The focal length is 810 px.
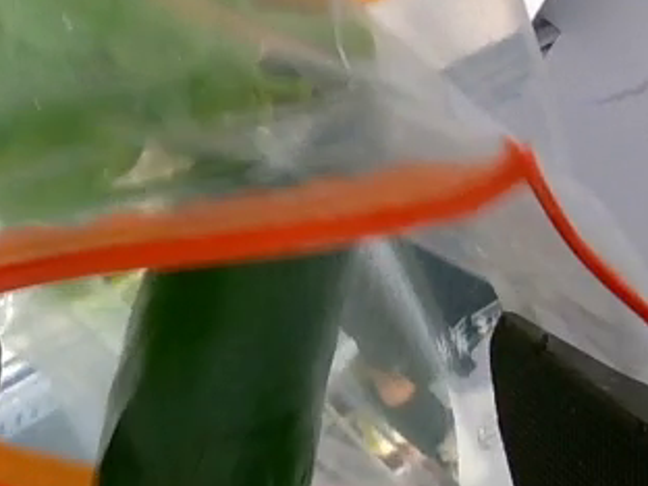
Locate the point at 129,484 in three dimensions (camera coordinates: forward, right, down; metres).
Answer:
(0.137, -0.034, 0.042)

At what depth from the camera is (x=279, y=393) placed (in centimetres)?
14.3

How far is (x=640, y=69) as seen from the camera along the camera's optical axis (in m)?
0.692

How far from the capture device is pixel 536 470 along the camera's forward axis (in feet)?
0.421

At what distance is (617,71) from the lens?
70.6cm

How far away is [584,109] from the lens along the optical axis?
2.434 ft

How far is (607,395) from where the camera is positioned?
4.13 inches

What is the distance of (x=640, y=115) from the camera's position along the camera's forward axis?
0.710 m

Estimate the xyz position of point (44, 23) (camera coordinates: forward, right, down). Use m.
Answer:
(0.151, -0.054, -0.042)

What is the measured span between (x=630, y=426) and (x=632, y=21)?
0.651 metres

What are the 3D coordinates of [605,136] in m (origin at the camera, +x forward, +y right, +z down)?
(0.740, 0.247, -0.095)

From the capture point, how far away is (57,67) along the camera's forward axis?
5.94 inches

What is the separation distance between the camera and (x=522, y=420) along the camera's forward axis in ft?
0.445
